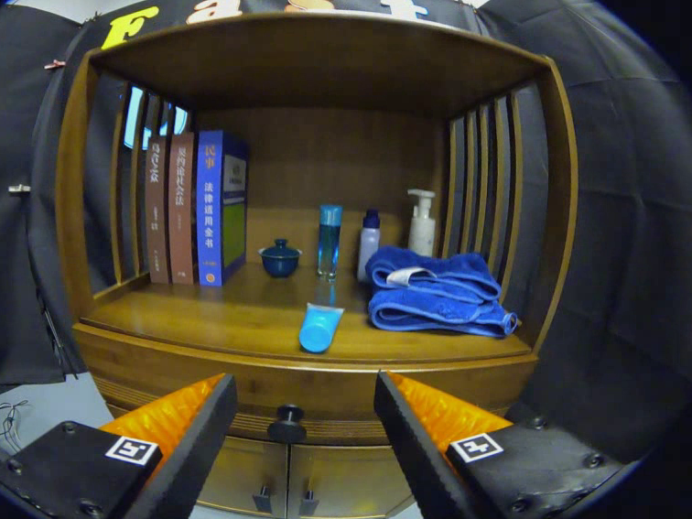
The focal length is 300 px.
how far is it the surface at (x=441, y=149) to the surface at (x=366, y=77)
Measure in metres. No need to be exact.
Answer:
About 0.27 m, straight-line.
how far is it the surface at (x=108, y=402) to the surface at (x=374, y=351)
Measure in metres. No need to be exact.
Answer:
About 0.36 m, straight-line.
how far is it the surface at (x=396, y=180) to the surface at (x=233, y=451)
Measure in metres. No need to be exact.
Answer:
About 0.60 m, straight-line.
Does the camera see the surface at (x=396, y=180) at a greater distance than the surface at (x=108, y=402)? Answer yes or no.
Answer:
Yes.
Where along the depth axis is the surface at (x=329, y=398), counting from the camera? Measure in metres. No need to be exact.
Answer:
0.27 m or so.
Depth estimate for the surface at (x=233, y=451), please. Measure in metres. No need to be exact.
Answer:
It's 0.26 m away.
Which is further off, the surface at (x=366, y=77) or the surface at (x=374, y=351)?
Answer:
It's the surface at (x=366, y=77).
